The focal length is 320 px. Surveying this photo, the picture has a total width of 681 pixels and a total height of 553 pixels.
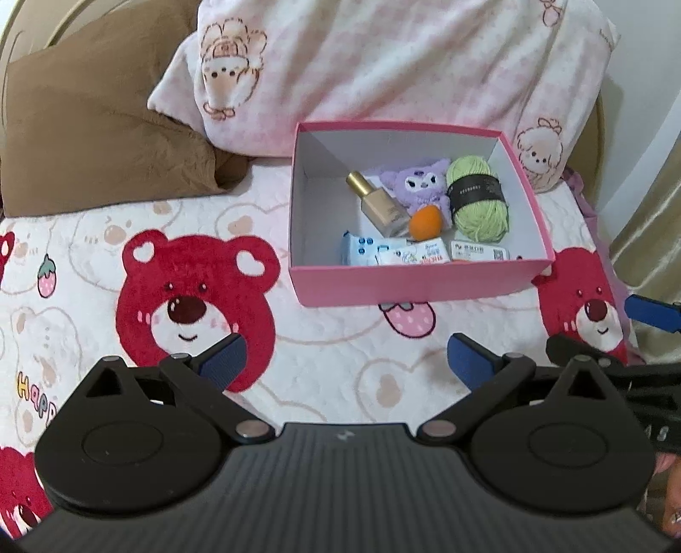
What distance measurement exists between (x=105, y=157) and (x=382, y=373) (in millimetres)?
525

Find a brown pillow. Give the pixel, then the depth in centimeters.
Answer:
(93,127), 34.6 centimeters

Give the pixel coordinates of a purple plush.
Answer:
(419, 184)

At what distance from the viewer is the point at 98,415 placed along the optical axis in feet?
0.179

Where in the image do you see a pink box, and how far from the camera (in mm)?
[408, 289], 343 mm

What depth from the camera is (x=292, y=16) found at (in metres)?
0.277

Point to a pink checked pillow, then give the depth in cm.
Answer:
[383,64], 33.8 cm

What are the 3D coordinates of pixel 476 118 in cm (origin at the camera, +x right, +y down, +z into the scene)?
(19.0, -22.7, 38.5)

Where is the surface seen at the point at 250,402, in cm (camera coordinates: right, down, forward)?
(-10.6, 14.2, 32.4)

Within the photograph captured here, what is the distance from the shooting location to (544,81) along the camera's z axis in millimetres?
327

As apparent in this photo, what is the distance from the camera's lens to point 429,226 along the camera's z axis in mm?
375

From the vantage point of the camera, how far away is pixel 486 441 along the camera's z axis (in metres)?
0.056

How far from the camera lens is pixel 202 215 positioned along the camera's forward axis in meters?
0.425

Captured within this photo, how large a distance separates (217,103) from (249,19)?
0.121 meters

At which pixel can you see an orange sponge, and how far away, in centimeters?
(424, 221), 37.7 centimeters

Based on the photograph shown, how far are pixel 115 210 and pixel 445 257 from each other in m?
0.521

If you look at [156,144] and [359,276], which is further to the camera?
[156,144]

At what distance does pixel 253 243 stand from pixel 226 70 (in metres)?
0.239

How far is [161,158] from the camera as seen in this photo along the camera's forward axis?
0.387 m

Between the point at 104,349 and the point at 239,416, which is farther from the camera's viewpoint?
the point at 104,349

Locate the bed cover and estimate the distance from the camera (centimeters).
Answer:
[191, 297], 37.4 centimeters

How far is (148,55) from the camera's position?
1.004 feet

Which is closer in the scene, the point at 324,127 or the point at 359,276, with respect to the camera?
the point at 359,276
